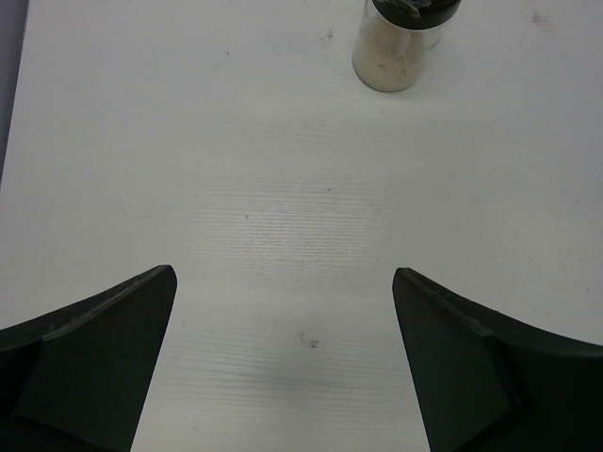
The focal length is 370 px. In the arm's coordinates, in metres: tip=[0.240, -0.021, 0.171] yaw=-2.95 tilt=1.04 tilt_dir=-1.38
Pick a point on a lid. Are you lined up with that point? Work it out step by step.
Lid: pixel (430, 16)
Going straight down, the gripper lands at: (291, 282)
Error right in the image ≈ 0.089 m
Error up in the image ≈ 0.164 m
Image right, in the arm's axes = (cos(yaw), sin(yaw)) = (cos(-2.95), sin(-2.95)) = (-0.982, -0.190)
Image up, in the arm's axes = (-sin(yaw), cos(yaw)) = (0.190, -0.982)
Move = error right × image right + error up × image up = 0.089 × (-0.982, -0.190) + 0.164 × (0.190, -0.982) = (-0.056, -0.178) m
New position = tip + move = (0.240, -0.021) + (-0.056, -0.178) = (0.184, -0.199) m
Distance to move = √((-0.056)² + (-0.178)²) = 0.187 m
Lined up (within 0.02 m)? 0.187 ≥ 0.02, so no
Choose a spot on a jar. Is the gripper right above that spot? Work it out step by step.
Jar: pixel (400, 30)
Going straight down, the gripper lands at: (291, 282)
Error right in the image ≈ 0.075 m
Error up in the image ≈ 0.166 m
Image right, in the arm's axes = (cos(yaw), sin(yaw)) = (cos(-2.95), sin(-2.95)) = (-0.982, -0.190)
Image up, in the arm's axes = (-sin(yaw), cos(yaw)) = (0.190, -0.982)
Move = error right × image right + error up × image up = 0.075 × (-0.982, -0.190) + 0.166 × (0.190, -0.982) = (-0.042, -0.177) m
New position = tip + move = (0.240, -0.021) + (-0.042, -0.177) = (0.198, -0.198) m
Distance to move = √((-0.042)² + (-0.177)²) = 0.182 m
Lined up (within 0.02 m)? 0.182 ≥ 0.02, so no
